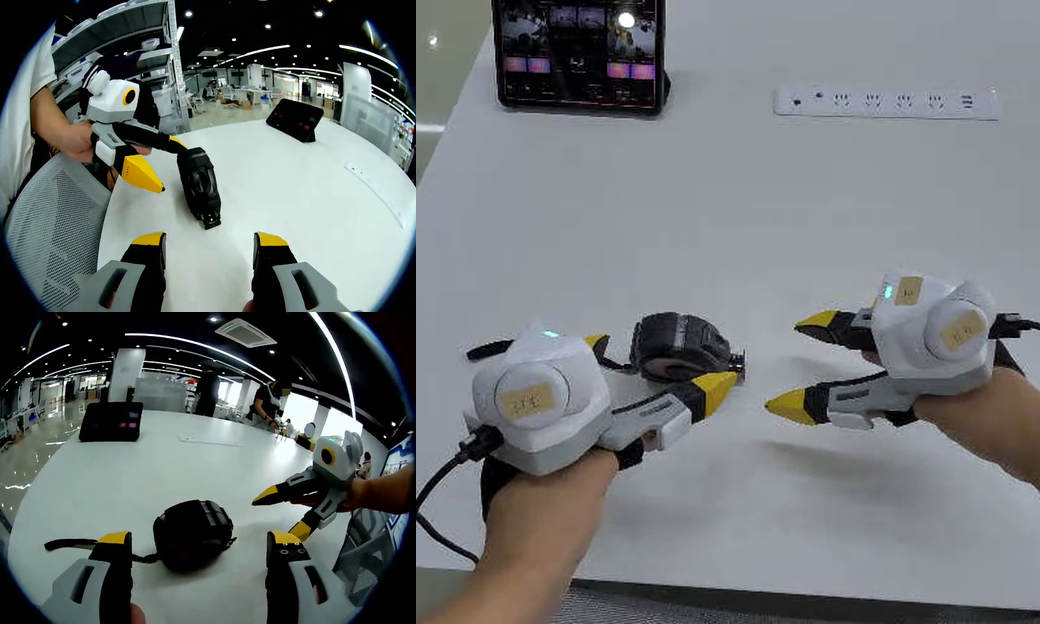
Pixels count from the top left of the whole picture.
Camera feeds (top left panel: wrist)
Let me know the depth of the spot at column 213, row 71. 483.0 centimetres
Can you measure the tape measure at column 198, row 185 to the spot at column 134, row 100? 16.2 centimetres
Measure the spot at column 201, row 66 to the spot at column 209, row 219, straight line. 624.4 centimetres
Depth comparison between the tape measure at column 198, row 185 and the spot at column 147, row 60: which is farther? the spot at column 147, row 60
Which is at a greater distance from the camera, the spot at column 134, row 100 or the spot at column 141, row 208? the spot at column 141, row 208
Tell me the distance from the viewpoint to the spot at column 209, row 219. 17.7 centimetres
